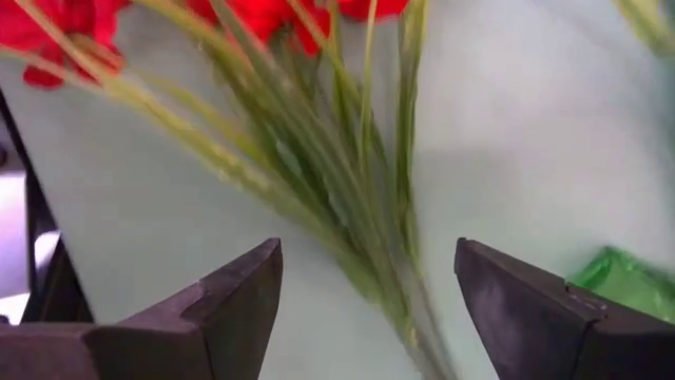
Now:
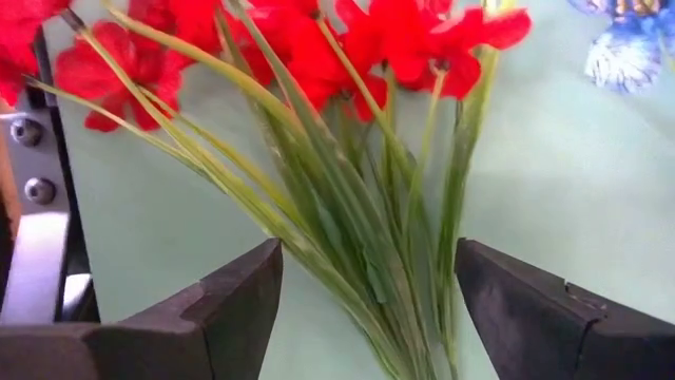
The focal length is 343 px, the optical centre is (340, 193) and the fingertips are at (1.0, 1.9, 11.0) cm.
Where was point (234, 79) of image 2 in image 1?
[174, 17]
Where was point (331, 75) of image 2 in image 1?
[271, 4]
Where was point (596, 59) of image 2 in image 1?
out of view
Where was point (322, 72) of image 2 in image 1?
[261, 2]
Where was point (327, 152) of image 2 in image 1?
[277, 85]
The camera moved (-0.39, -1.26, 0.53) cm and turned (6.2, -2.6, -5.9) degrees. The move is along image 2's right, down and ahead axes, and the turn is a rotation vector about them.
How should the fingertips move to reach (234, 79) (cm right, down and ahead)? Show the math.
In image 1: (174, 17)
Lens distortion: small, but the point shifts too little to triangulate reliably
Depth ~ 11.4 cm
Right of the camera = (x - centre x) * depth / focal length = (234 - 340) * 11.4 / 343 = -3.5 cm
Down from the camera = (y - centre y) * depth / focal length = (79 - 193) * 11.4 / 343 = -3.8 cm
From the fingertips = (right, down, depth) - fingertips = (-3.5, -3.8, 11.4) - (1.0, 1.9, 11.0) = (-4.5, -5.7, 0.4) cm
Between the fingers? no
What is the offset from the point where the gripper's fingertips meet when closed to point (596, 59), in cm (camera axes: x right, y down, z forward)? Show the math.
In image 1: out of view, so can't triangulate
Depth ~ 12.4 cm
Right of the camera ~ 9.4 cm
Down from the camera ~ -4.9 cm
From the fingertips = (right, down, depth) - fingertips = (9.4, -4.9, 12.4) - (1.0, 1.9, 11.0) = (8.4, -6.8, 1.4) cm
Between the fingers? no
